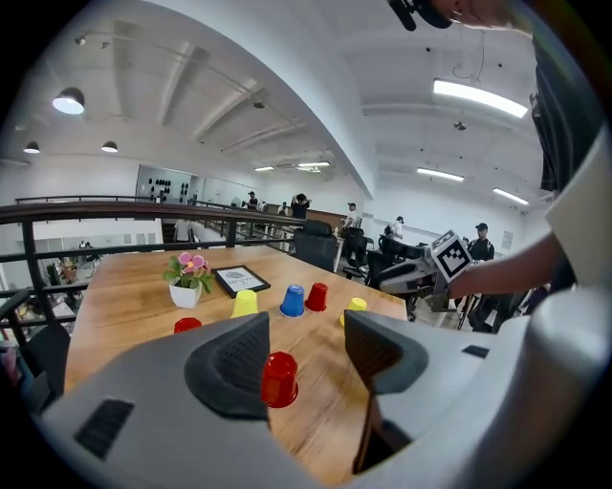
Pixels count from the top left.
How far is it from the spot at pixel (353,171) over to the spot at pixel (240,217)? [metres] ~2.469 metres
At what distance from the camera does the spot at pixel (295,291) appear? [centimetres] Estimated at 38.4 centimetres.
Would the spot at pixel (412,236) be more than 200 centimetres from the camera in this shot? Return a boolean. True
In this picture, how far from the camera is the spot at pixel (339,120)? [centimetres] Its depth is about 165.0 centimetres.
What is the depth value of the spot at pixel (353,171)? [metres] It's about 2.587 metres away.
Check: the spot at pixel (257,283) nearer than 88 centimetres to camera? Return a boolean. True
